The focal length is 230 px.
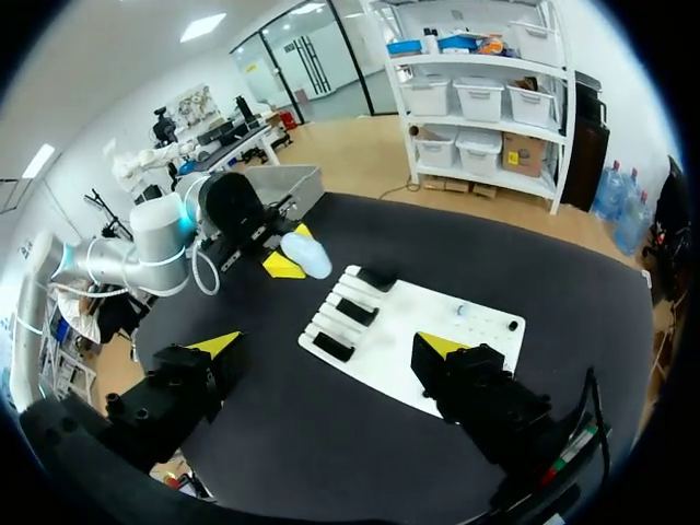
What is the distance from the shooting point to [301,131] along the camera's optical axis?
375.0 centimetres

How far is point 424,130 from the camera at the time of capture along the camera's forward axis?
53.81 inches

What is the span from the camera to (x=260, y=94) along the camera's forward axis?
3.824 meters

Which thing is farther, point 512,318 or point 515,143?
point 515,143

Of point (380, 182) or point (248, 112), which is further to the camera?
point (248, 112)

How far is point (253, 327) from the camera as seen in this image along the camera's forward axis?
0.379 meters

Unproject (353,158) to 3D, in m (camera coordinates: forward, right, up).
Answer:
(2.375, 0.188, 1.067)

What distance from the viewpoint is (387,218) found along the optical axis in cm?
45.3

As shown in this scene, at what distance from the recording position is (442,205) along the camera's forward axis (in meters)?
1.496

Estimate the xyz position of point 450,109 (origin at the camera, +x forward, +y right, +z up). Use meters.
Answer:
(1.148, 0.734, 0.944)

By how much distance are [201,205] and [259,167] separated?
1.672 feet

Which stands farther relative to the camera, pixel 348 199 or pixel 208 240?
pixel 348 199

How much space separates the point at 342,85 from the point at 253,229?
3.958 m

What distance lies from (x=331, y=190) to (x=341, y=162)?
1.817 ft

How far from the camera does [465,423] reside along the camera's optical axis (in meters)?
0.053

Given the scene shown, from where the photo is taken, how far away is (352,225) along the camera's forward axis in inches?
18.57

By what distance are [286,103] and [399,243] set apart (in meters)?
4.716

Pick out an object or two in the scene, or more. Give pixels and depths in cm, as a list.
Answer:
- board [406,318]: 30.0 cm
